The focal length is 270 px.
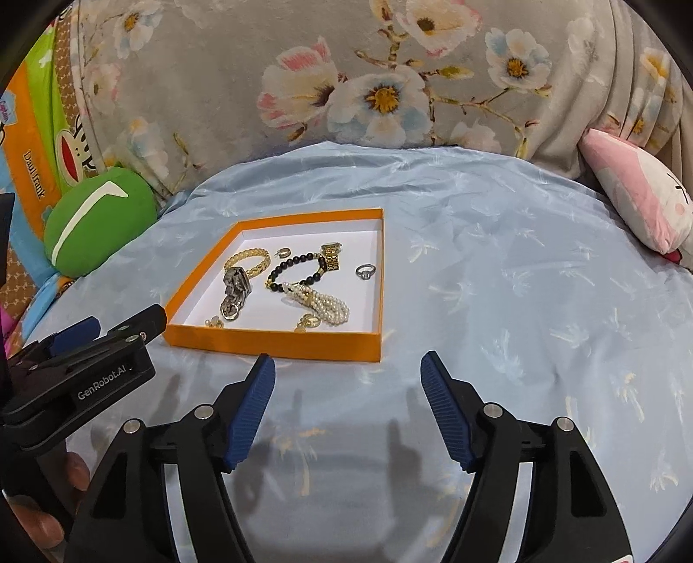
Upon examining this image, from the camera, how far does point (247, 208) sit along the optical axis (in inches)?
18.76

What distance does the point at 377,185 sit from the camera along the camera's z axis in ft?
1.42

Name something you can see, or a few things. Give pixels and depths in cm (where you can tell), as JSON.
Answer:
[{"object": "gold watch", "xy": [332, 256], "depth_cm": 28.2}, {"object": "green round cushion", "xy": [98, 221]}, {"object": "black bead bracelet", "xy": [299, 270]}, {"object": "silver watch", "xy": [236, 287], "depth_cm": 25.0}, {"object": "pink plush", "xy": [637, 195]}, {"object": "silver ring", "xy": [365, 271]}]

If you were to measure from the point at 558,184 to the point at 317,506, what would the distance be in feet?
2.16

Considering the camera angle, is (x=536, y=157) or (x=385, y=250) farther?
(x=536, y=157)

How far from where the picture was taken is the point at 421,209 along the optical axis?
1.223 feet

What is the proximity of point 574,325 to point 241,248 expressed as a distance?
1.333 ft

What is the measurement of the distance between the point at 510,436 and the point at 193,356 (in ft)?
0.78

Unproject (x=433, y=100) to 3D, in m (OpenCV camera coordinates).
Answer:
(0.175, -0.393, 0.431)

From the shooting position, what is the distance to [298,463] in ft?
0.44

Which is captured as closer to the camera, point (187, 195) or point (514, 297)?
point (514, 297)

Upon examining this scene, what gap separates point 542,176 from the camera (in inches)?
17.03

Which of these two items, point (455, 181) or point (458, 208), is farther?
point (455, 181)

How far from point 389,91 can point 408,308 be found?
0.45 metres

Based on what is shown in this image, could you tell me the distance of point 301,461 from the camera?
13.4 cm

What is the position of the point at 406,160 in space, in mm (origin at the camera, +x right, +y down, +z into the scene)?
(108, -244, 448)

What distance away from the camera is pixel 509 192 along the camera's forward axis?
39.3 cm

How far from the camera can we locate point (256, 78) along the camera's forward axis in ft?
1.28
